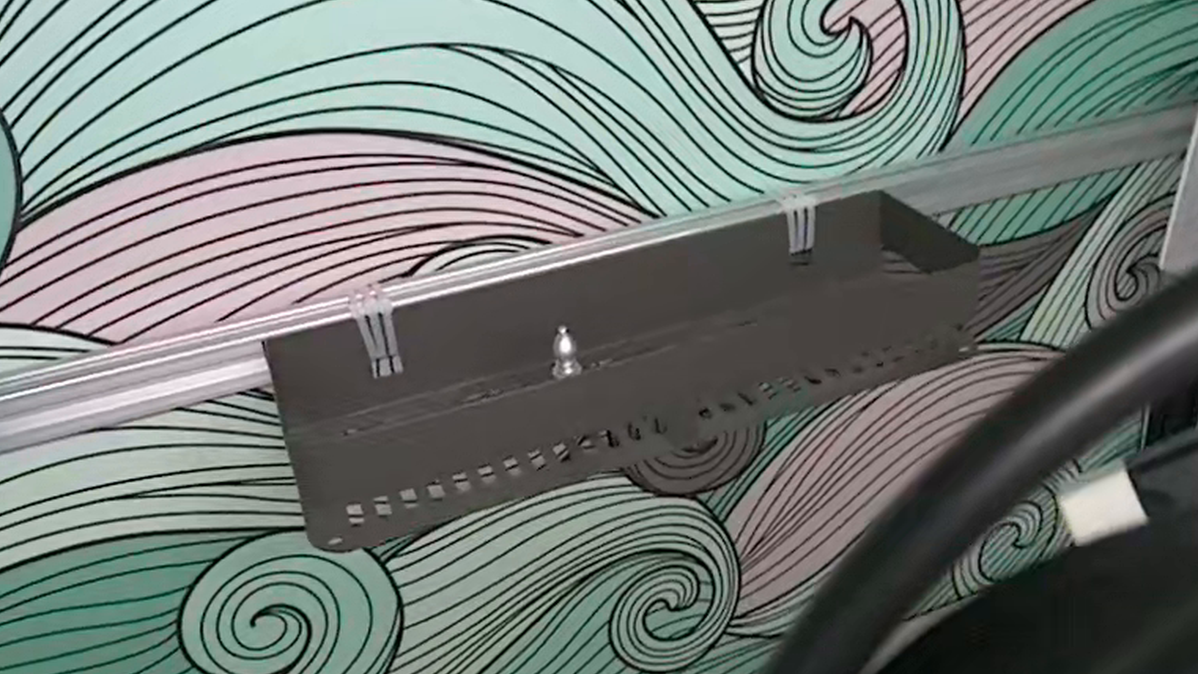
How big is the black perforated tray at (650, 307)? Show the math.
Physical size ≈ 38.4 cm
Opposite edges: (290, 449), (977, 268)
Size in pixels = √((977 - 290)² + (449 - 268)²) = 710 px
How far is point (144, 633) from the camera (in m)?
0.68
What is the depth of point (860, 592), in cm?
7.7
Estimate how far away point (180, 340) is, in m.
0.61
